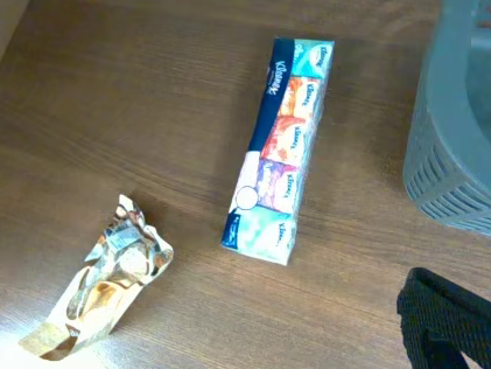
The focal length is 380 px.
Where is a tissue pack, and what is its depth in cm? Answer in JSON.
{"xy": [279, 153], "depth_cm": 42.9}
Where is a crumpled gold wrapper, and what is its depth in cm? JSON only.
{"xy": [112, 282], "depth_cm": 45.0}
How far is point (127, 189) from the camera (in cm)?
52.6
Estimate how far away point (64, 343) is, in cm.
43.2
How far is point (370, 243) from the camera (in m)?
0.435
